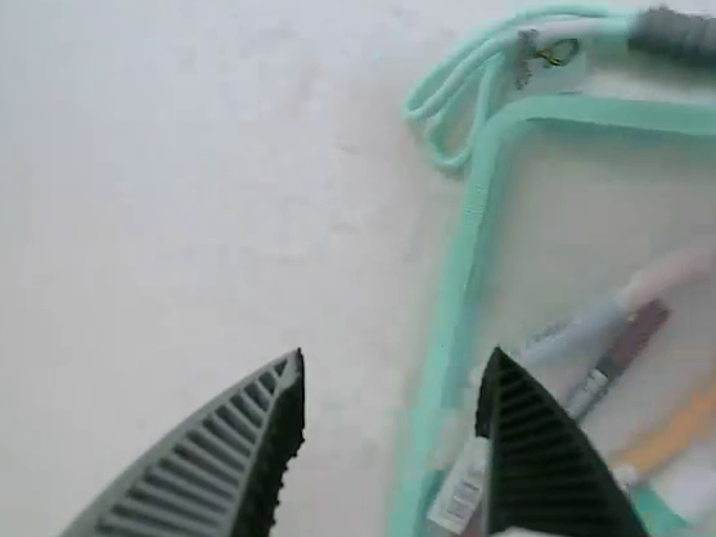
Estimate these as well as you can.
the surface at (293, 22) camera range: 263 mm.
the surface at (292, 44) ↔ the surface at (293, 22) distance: 10 mm.
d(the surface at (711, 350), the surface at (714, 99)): 90 mm.
